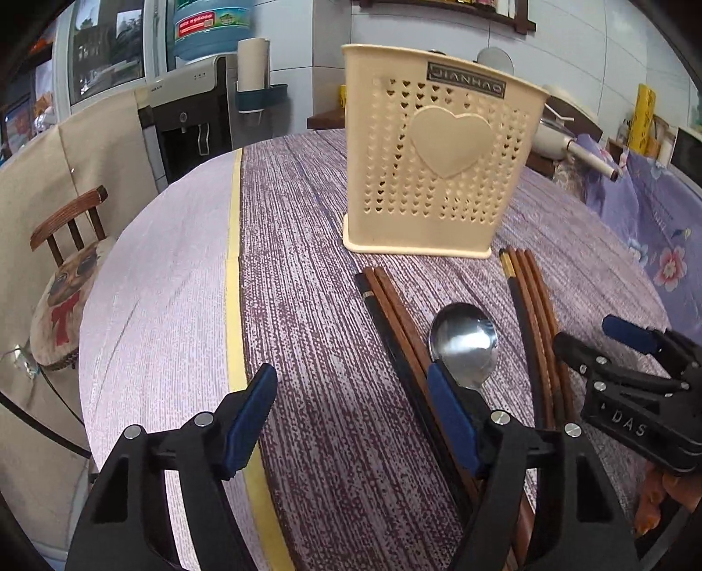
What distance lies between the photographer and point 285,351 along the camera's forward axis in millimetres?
149

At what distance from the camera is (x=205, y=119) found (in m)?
0.560

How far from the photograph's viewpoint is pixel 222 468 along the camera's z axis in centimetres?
5.9

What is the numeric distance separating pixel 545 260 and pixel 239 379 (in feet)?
0.944

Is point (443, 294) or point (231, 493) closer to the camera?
point (231, 493)

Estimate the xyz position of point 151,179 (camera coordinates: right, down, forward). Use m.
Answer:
(-0.696, -0.400, 0.678)

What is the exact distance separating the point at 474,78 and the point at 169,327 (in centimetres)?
25.4

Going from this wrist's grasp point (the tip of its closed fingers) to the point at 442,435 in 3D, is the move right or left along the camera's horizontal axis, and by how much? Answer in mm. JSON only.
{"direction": "right", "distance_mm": 45}

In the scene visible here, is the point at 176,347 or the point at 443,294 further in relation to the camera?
the point at 443,294

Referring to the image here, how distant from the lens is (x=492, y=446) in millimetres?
64

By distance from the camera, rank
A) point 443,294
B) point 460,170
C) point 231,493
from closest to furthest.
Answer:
point 231,493, point 460,170, point 443,294

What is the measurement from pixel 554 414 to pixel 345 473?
0.126 metres

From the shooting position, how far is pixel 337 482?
0.101 metres

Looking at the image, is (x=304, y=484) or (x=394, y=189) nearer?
(x=304, y=484)

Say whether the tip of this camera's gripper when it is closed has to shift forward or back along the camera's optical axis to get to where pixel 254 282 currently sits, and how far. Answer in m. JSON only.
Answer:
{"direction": "forward", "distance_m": 0.056}

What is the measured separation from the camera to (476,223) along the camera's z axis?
0.632 feet

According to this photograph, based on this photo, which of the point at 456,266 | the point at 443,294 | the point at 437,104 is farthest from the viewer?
the point at 456,266

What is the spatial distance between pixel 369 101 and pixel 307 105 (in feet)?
2.665

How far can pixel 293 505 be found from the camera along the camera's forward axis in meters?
0.091

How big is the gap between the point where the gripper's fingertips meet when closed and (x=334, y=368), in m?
0.016

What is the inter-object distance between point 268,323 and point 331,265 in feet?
0.220

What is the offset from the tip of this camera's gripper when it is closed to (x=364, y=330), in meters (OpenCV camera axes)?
(0.008, -0.013, 0.031)

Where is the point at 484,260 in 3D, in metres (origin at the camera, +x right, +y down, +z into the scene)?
(0.116, -0.030, 0.215)

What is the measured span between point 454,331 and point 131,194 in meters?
0.979

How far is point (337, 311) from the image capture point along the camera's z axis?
0.171m

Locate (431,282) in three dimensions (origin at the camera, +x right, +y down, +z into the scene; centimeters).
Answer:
(5.9, -0.9, 19.2)

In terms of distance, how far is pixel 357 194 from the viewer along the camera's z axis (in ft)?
0.588
